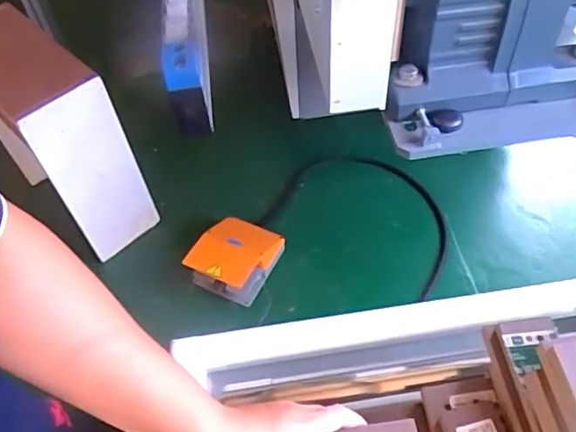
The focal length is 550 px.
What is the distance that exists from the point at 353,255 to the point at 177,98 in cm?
102.0

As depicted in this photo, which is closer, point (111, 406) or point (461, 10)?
point (111, 406)

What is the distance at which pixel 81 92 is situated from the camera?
118.7cm

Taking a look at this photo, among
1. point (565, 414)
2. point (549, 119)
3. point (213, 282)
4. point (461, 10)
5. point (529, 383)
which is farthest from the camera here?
point (213, 282)

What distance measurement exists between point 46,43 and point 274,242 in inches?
29.00

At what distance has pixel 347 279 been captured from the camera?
1554mm

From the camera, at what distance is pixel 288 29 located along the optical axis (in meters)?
1.418

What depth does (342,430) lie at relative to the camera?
51.1 centimetres

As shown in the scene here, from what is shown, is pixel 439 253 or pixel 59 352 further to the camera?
pixel 439 253

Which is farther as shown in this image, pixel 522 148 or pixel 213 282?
pixel 522 148

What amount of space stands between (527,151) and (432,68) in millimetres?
1025

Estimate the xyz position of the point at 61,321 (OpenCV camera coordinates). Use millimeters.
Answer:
(-156, 72, 389)

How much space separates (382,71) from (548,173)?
1201 mm

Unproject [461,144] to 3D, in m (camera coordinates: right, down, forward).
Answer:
(0.328, -0.136, 1.011)

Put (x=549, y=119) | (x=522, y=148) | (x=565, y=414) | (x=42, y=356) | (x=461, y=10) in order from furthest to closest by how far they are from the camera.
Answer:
(x=522, y=148), (x=549, y=119), (x=461, y=10), (x=565, y=414), (x=42, y=356)

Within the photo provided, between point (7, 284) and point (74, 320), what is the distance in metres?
0.050

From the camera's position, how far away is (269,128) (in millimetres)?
1674

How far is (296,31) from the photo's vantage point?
137.0 cm

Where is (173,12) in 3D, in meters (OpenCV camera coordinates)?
(-0.143, -0.256, 0.676)

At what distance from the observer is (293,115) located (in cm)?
165.3

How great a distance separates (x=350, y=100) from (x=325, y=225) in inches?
27.36

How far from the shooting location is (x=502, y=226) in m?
1.587

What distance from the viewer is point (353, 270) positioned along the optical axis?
155.8 centimetres
